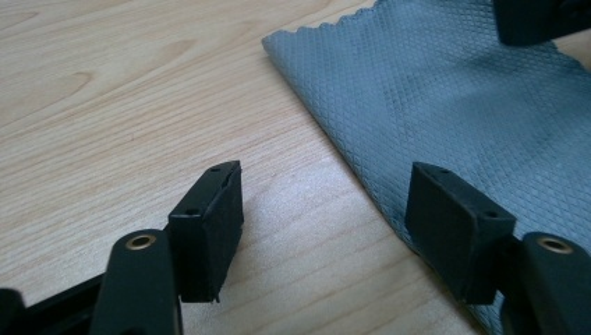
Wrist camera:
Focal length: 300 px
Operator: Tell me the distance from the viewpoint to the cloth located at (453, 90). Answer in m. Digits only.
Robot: 0.136
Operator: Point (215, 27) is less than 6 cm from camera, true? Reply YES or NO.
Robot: NO.
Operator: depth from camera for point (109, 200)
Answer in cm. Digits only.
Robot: 11.0
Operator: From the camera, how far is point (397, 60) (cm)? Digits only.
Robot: 14.8
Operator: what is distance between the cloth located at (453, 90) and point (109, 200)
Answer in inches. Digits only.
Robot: 5.9
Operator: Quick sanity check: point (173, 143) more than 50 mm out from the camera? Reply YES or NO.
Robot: YES.
